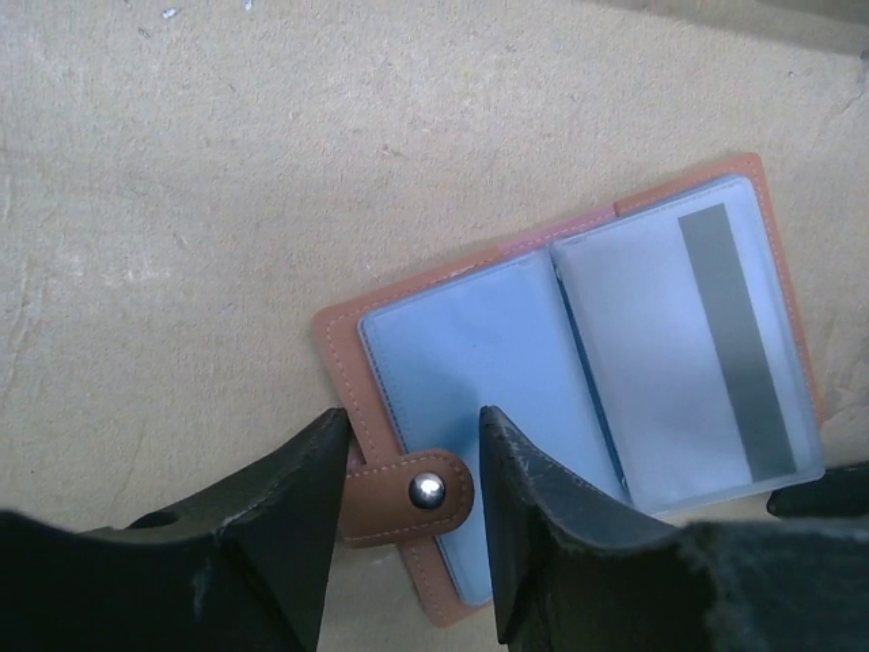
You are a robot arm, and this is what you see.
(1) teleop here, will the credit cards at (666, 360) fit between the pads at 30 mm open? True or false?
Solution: false
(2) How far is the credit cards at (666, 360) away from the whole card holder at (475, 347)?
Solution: 5.6 cm
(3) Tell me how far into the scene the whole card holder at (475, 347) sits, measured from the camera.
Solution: 15.3 cm
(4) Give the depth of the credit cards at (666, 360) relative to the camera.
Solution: 15.5 cm
